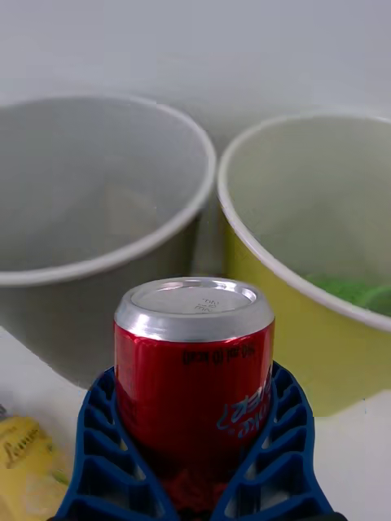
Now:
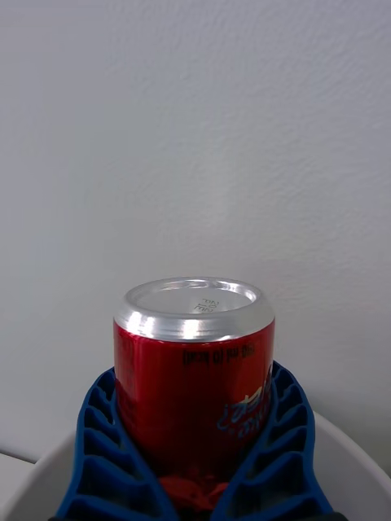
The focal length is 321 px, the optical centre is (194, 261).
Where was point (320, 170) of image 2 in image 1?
out of view
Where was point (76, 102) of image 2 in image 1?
out of view
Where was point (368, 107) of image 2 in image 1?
out of view
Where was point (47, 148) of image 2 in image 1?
out of view
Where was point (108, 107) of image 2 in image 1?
out of view
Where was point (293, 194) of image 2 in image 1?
out of view
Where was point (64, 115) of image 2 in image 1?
out of view
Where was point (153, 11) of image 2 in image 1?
out of view
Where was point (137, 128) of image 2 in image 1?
out of view
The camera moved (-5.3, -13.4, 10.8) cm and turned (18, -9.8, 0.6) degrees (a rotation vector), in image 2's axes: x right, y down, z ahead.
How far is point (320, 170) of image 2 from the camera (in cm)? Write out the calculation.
Same point in image 1: out of view, so can't triangulate
Depth ≈ 16.4 cm
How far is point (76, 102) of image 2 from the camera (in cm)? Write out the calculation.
Same point in image 1: out of view, so can't triangulate
Depth ≈ 19.5 cm
